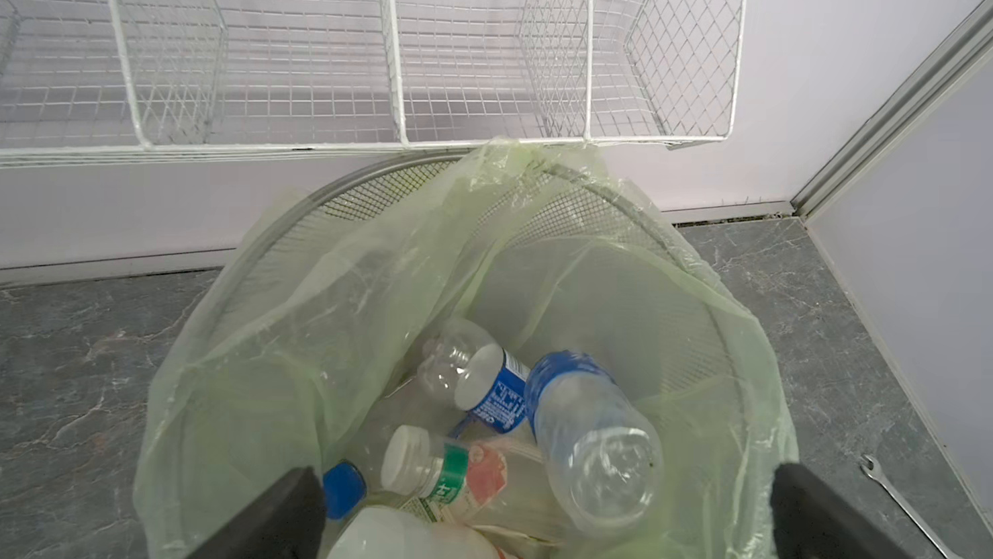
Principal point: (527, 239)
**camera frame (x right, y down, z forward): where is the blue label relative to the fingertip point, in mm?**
(14, 36, 235)

